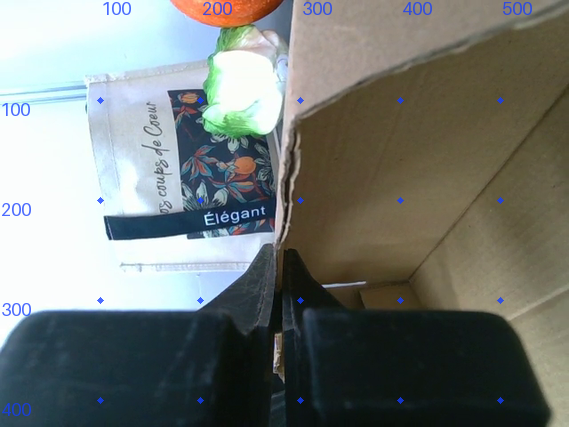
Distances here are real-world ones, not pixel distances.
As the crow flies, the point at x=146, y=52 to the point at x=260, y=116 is 0.45m.
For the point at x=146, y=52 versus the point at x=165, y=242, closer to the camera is the point at x=165, y=242.
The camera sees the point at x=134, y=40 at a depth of 0.62m.
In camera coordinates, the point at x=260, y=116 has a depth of 0.34m.
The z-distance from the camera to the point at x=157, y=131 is 0.45m.
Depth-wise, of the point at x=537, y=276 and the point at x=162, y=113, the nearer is the point at x=537, y=276.
